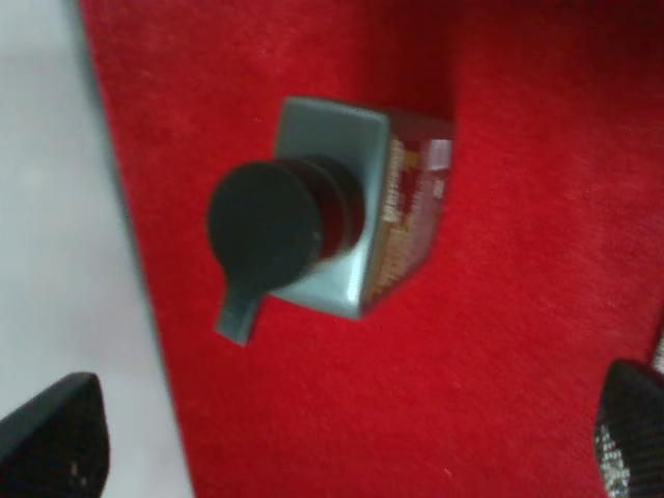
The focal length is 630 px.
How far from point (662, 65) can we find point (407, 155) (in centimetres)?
11.4

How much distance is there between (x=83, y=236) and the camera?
12.01 inches

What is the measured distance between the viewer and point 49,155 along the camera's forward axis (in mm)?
297

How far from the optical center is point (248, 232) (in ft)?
0.500

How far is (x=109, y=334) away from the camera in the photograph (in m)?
0.308

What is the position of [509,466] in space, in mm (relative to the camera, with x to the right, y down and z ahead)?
(79, 98, 283)

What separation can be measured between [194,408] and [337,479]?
8.4cm

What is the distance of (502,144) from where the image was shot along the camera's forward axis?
259 mm

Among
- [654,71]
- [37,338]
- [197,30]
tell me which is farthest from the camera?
[197,30]

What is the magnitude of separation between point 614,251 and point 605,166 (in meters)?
0.034

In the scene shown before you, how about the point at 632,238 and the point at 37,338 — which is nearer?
the point at 632,238

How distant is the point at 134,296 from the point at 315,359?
0.099 m

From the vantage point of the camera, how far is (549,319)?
0.265m

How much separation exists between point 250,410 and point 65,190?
141 millimetres

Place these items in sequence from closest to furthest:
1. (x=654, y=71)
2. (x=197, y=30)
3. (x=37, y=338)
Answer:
(x=654, y=71) → (x=37, y=338) → (x=197, y=30)

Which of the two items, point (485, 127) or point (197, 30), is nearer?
point (485, 127)

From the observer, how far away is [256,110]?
0.963 ft

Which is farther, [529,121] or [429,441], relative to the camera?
[429,441]

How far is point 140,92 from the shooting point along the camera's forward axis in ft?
1.023

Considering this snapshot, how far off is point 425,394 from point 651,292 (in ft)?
0.342

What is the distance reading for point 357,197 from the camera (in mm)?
171

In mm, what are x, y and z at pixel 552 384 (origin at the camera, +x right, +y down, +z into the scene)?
(94, 59, 270)

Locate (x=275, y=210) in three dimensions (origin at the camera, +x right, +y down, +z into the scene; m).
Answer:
(-0.013, -0.008, 0.149)
